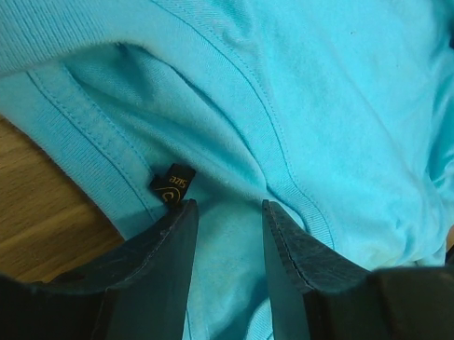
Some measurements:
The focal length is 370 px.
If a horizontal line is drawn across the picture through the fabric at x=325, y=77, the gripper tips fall below it.
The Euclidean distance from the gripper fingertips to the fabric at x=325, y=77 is 0.08 m.
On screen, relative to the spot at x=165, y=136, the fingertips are lower.
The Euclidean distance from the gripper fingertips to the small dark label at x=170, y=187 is 0.03 m.
